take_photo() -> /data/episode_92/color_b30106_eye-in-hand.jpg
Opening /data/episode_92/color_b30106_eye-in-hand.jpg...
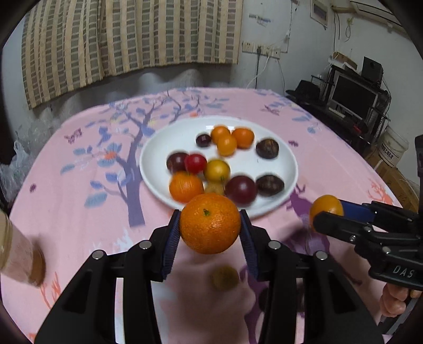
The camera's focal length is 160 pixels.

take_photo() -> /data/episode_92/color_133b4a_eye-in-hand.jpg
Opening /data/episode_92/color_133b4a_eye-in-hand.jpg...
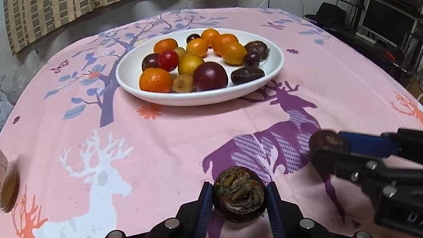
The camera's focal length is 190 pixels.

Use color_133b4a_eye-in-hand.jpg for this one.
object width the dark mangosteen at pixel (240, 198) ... 1.3 in
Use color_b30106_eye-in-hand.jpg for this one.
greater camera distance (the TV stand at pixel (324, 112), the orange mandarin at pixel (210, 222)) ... The TV stand
